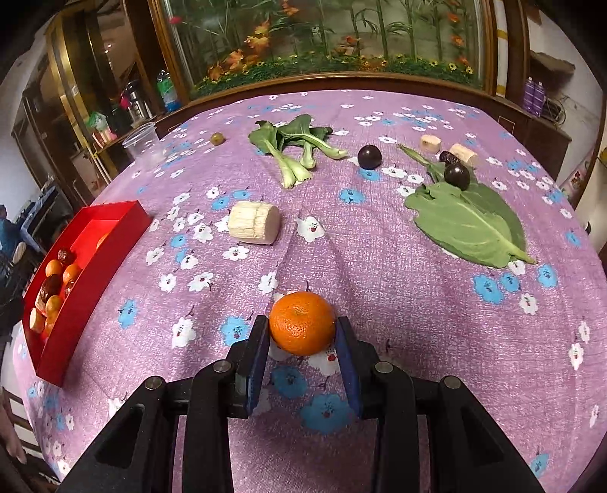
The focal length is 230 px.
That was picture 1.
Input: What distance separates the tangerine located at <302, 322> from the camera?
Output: The distance between the lens and the tangerine located at <302, 322> is 10.6 centimeters.
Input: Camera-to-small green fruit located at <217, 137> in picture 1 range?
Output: The small green fruit located at <217, 137> in picture 1 appears at a camera distance of 33.9 centimeters.
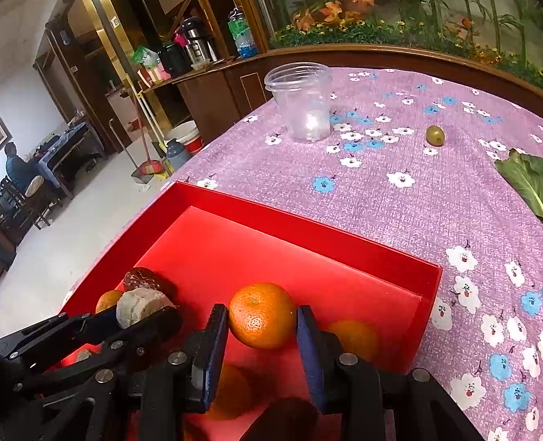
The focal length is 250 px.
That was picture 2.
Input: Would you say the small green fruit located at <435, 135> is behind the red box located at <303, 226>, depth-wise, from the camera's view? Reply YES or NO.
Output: YES
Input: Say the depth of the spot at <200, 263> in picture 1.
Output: The spot at <200, 263> in picture 1 appears at a camera distance of 17.8 centimeters.
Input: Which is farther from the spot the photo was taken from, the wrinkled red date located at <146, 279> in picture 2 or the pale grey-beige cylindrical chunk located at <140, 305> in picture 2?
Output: Between the wrinkled red date located at <146, 279> in picture 2 and the pale grey-beige cylindrical chunk located at <140, 305> in picture 2, the more distant from the lens is the wrinkled red date.
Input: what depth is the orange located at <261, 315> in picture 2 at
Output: From where the picture was taken, the orange located at <261, 315> in picture 2 is about 10.2 centimeters away.
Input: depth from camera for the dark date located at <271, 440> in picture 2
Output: The distance between the lens and the dark date located at <271, 440> in picture 2 is 7.6 centimeters.
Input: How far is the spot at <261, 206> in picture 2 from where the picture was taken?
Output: The image puts the spot at <261, 206> in picture 2 at a depth of 17.2 centimeters.
